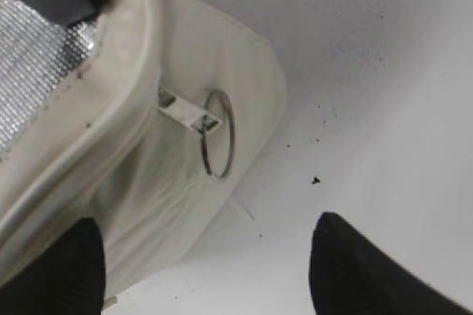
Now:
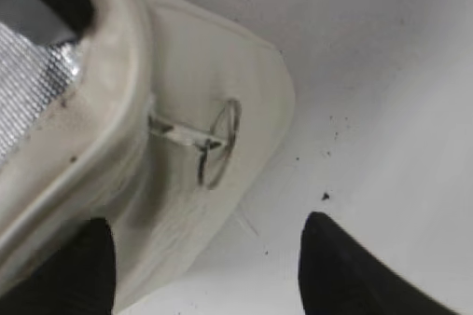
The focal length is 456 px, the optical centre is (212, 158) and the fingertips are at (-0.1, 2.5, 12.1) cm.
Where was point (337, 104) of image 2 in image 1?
[324, 95]
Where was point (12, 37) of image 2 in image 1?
[29, 18]
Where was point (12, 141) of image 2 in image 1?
[31, 111]
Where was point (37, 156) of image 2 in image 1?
[55, 123]
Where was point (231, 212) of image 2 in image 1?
[228, 197]
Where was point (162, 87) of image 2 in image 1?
[168, 63]
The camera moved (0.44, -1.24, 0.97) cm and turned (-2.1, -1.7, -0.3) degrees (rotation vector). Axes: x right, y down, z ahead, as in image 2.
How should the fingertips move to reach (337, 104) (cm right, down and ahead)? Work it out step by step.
Match in image 1: (324, 95)
Lens distortion: small
Corrected for the turn = (324, 95) rotated by (2.1, 1.7, 0.3) degrees = (340, 78)
Parallax in y = 78 - 104 = -26 px
Pixels from centre = 78 - 158 = -80 px
Depth = (focal length * move down - pixels from centre * move ahead) / parallax = (456 * (-1.24) - (-80) * 0.97) / (-26) = (-565.44 - (-77.6)) / (-26) = -487.84 / (-26) = 18.8 cm
Right of the camera = (x - centre x) * depth / focal length = (337 - 212) * 18.8 / 456 = 5.2 cm
Down from the camera = (y - centre y) * depth / focal length = (104 - 158) * 18.8 / 456 = -2.2 cm
From the fingertips = (right, down, depth) - fingertips = (5.2, -2.2, 18.8) - (-0.1, 2.5, 12.1) = (5.3, -4.7, 6.7) cm
Between the fingers? no
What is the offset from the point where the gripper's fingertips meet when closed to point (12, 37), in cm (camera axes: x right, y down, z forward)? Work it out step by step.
Match in image 1: (29, 18)
Lens distortion: small
Corrected for the turn = (29, 18) rotated by (2.1, 1.7, 0.3) degrees = (43, 0)
Parallax in y = 0 - 37 = -37 px
Pixels from centre = 0 - 158 = -158 px
Depth = (focal length * move down - pixels from centre * move ahead) / parallax = (456 * (-1.24) - (-158) * 0.97) / (-37) = (-565.44 - (-153.26)) / (-37) = -412.18 / (-37) = 11.1 cm
Right of the camera = (x - centre x) * depth / focal length = (12 - 212) * 11.1 / 456 = -4.9 cm
Down from the camera = (y - centre y) * depth / focal length = (37 - 158) * 11.1 / 456 = -2.9 cm
From the fingertips = (right, down, depth) - fingertips = (-4.9, -2.9, 11.1) - (-0.1, 2.5, 12.1) = (-4.8, -5.4, -1.0) cm
Between the fingers? no
